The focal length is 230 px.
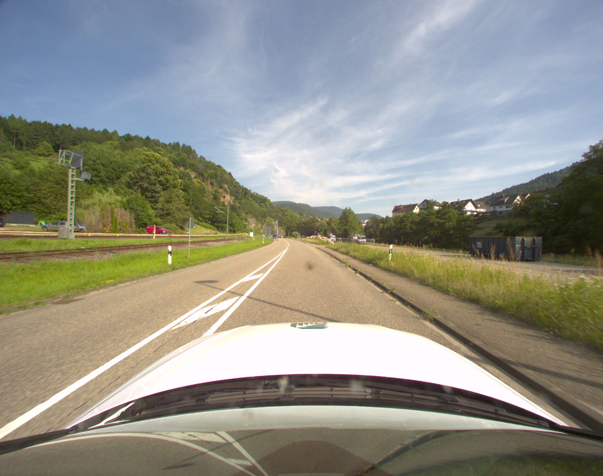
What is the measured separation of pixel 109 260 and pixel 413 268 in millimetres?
13696

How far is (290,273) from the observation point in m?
9.79

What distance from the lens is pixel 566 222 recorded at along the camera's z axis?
58542 millimetres

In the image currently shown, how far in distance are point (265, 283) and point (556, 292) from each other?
6.91 meters

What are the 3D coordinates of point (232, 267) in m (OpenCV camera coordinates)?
(-3.87, 1.61, 11.93)

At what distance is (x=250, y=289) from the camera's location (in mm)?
6824

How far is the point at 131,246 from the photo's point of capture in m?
16.6

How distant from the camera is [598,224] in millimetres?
50180

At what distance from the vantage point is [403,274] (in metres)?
8.53

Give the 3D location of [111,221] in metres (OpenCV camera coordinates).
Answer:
(-28.48, -2.17, 33.09)

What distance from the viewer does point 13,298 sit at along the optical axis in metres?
5.26

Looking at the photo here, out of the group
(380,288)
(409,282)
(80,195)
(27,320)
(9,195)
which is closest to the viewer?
(27,320)

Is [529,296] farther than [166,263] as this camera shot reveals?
No

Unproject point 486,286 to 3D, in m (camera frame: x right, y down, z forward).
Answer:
(4.00, 1.10, 5.00)

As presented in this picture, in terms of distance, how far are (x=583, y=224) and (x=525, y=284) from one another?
252ft

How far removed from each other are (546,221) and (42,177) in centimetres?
11591

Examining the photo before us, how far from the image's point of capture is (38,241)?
44.0 feet

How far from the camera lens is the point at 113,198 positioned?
1854 inches

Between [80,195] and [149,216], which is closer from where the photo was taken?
[149,216]

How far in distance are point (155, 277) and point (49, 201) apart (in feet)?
164

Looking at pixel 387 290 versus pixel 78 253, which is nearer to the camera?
pixel 387 290

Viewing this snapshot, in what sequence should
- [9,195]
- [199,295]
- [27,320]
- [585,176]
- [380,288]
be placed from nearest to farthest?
[27,320] < [199,295] < [380,288] < [9,195] < [585,176]

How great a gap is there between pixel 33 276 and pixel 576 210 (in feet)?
295
